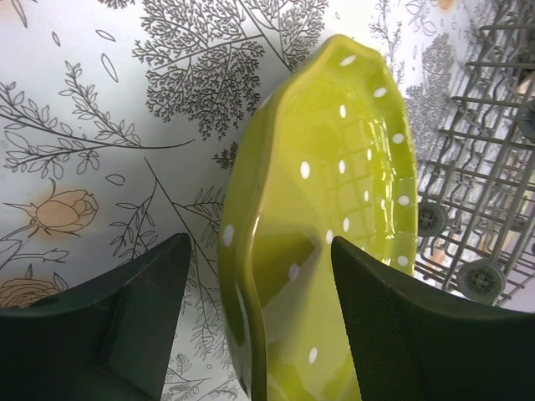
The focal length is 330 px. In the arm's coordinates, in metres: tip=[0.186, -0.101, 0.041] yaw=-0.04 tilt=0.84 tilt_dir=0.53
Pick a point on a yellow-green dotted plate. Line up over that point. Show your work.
Yellow-green dotted plate: at (326, 164)
Going straight down, the gripper lands at: (223, 222)
Gap right in the image ≈ 0.045 m
Gap up in the image ≈ 0.026 m
Image right, in the arm's axes = (cos(yaw), sin(yaw)) = (cos(-0.04), sin(-0.04)) = (0.999, -0.040)
Image up, in the arm's axes = (-sin(yaw), cos(yaw)) = (0.040, 0.999)
Move = gap right × image right + gap up × image up = 0.045 × (0.999, -0.040) + 0.026 × (0.040, 0.999) = (0.046, 0.024) m
Goal = tip + move = (0.186, -0.101) + (0.046, 0.024) = (0.232, -0.077) m
Distance to move = √(0.046² + 0.024²) = 0.052 m
Lined up already (within 0.02 m)? 0.052 ≥ 0.02, so no
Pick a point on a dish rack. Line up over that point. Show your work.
Dish rack: at (486, 123)
Going straight down, the gripper lands at: (223, 222)
Gap right in the image ≈ 0.361 m
Gap up in the image ≈ -0.002 m
Image right, in the arm's axes = (cos(yaw), sin(yaw)) = (cos(-0.04), sin(-0.04)) = (0.999, -0.040)
Image up, in the arm's axes = (-sin(yaw), cos(yaw)) = (0.040, 0.999)
Move = gap right × image right + gap up × image up = 0.361 × (0.999, -0.040) + (-0.002) × (0.040, 0.999) = (0.361, -0.016) m
Goal = tip + move = (0.186, -0.101) + (0.361, -0.016) = (0.547, -0.117) m
Distance to move = √(0.361² + (-0.016)²) = 0.361 m
Lined up already (within 0.02 m)? 0.361 ≥ 0.02, so no
